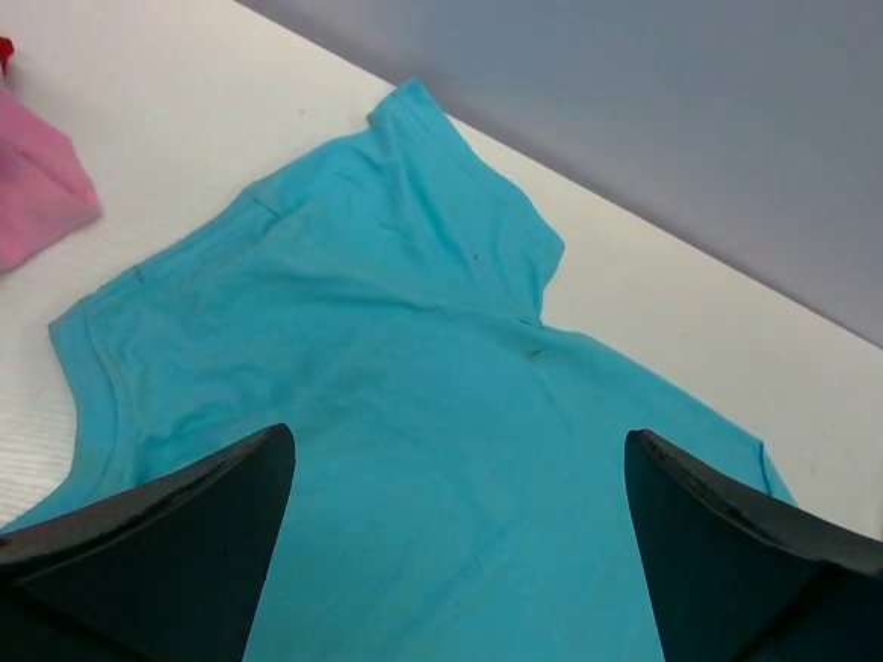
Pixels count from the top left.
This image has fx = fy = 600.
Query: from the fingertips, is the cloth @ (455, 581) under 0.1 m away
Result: no
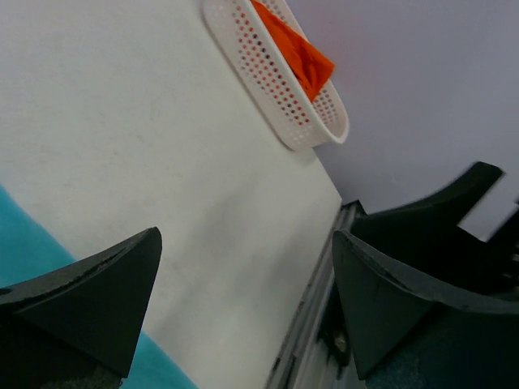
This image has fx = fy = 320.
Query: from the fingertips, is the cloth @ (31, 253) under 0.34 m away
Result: yes
